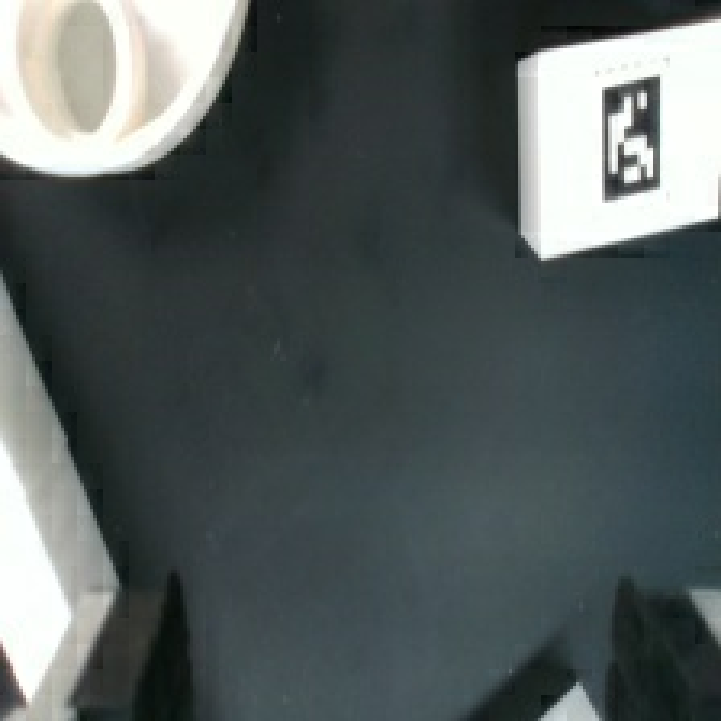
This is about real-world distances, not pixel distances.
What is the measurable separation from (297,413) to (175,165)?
6.5 cm

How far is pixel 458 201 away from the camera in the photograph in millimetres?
191

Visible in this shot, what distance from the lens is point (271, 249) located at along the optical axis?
18.3 centimetres

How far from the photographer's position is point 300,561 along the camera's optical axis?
20.0 cm

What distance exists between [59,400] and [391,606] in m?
0.13

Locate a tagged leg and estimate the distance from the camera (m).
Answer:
(629,146), 0.162 m

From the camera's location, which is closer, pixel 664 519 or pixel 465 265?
pixel 465 265

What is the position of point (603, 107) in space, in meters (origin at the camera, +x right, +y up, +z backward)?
(0.074, 0.043, -0.159)

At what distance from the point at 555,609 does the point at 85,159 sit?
0.20 meters

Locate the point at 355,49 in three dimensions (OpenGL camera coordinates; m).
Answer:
(-0.004, 0.060, -0.179)

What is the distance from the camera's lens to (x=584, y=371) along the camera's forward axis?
208mm

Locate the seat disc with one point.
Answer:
[114, 82]

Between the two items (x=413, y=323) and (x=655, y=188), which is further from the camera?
(x=413, y=323)

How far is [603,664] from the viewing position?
227mm

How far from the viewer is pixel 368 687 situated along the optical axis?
0.694 feet

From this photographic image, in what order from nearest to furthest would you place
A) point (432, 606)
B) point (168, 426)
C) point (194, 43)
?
point (194, 43)
point (168, 426)
point (432, 606)

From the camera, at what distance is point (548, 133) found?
15.8 centimetres

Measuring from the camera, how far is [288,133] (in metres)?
0.18

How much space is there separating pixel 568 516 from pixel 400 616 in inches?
2.94
